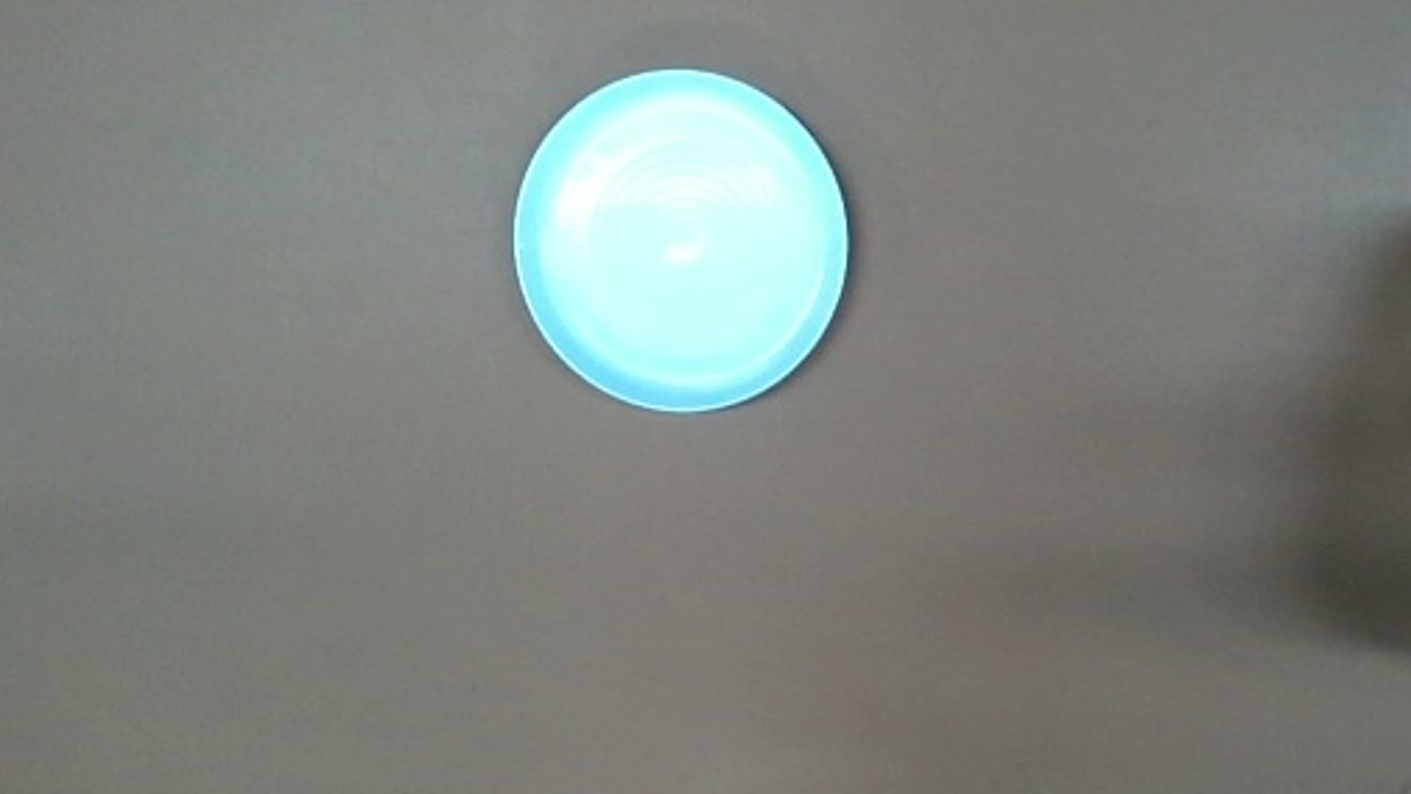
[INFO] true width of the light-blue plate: 185 mm
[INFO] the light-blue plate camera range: 602 mm
